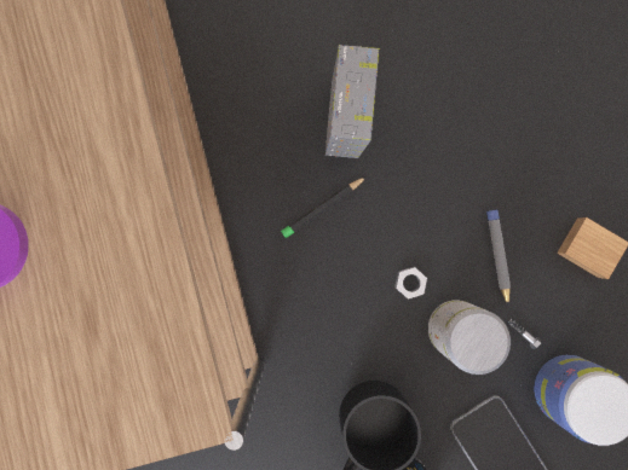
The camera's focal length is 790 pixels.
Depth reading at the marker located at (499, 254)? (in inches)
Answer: Approx. 36.1 in
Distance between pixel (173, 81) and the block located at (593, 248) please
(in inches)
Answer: Approx. 20.5 in
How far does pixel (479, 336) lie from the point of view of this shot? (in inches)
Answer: Approx. 31.8 in
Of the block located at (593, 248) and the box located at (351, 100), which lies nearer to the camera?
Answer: The box
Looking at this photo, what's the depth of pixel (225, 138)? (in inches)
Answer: Approx. 36.4 in
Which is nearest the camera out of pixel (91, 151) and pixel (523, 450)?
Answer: Pixel (91, 151)
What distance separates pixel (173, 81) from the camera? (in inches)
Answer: Approx. 35.7 in
